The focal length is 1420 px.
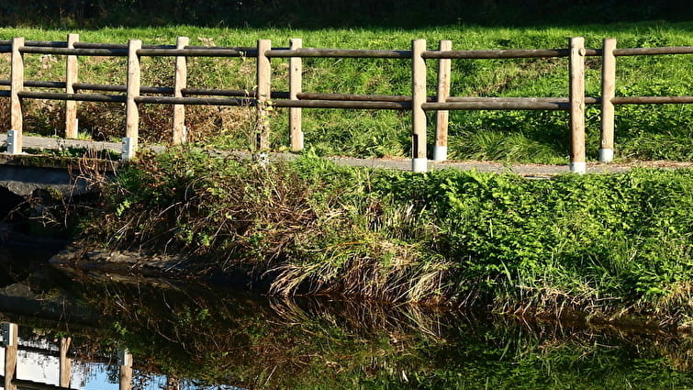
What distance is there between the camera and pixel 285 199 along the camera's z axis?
1343 cm

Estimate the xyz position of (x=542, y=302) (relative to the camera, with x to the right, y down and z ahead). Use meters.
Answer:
(1.69, 0.93, 12.47)

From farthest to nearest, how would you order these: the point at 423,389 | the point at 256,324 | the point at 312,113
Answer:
1. the point at 312,113
2. the point at 256,324
3. the point at 423,389

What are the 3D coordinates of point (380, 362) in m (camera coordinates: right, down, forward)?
(0.27, 1.33, 11.34)

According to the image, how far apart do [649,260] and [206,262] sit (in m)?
4.22

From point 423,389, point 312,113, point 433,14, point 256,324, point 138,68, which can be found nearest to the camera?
point 423,389

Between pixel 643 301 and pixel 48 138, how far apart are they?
8.16 m

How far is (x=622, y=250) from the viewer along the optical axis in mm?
12477

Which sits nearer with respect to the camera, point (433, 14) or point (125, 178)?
point (125, 178)

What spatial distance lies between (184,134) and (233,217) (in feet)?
8.64

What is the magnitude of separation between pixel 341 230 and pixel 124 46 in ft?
12.7

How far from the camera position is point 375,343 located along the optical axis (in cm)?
1192

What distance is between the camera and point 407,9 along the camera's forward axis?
2950 centimetres

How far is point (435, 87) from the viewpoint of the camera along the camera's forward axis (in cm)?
2116

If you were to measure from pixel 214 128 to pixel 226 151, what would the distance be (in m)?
2.73

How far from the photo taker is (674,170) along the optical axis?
45.5 ft

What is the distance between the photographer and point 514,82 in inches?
812

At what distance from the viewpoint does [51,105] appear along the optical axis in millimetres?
19344

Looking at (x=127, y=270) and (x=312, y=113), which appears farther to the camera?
(x=312, y=113)

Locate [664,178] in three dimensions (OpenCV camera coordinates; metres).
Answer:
(2.91, -0.15, 13.34)

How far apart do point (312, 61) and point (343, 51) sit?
293 inches

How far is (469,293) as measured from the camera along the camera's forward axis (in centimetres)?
1277

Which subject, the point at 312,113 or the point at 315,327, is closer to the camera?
the point at 315,327
